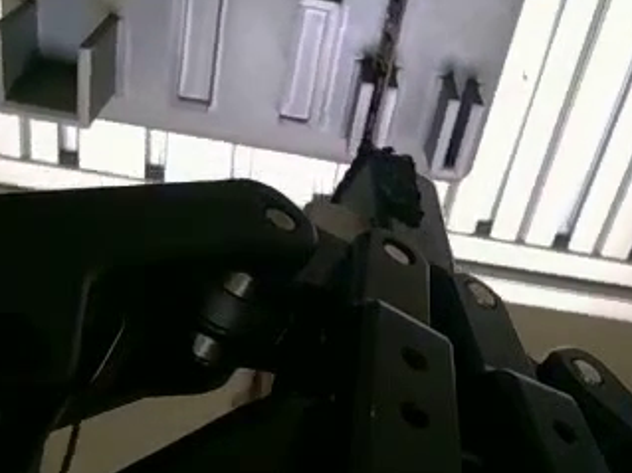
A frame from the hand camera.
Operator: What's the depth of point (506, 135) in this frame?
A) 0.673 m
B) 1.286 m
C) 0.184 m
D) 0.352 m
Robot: D
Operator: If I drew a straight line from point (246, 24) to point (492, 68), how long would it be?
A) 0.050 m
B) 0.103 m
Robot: B
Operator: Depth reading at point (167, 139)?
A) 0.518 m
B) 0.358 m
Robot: B
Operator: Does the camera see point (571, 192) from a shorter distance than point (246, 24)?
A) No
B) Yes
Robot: A
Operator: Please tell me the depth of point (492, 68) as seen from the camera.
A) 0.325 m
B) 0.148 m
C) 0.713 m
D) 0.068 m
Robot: A
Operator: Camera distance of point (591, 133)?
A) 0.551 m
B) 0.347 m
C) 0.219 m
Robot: B
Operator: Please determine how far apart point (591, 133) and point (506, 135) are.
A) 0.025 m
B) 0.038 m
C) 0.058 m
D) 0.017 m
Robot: B
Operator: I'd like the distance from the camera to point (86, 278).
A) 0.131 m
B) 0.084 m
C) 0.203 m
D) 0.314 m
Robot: B
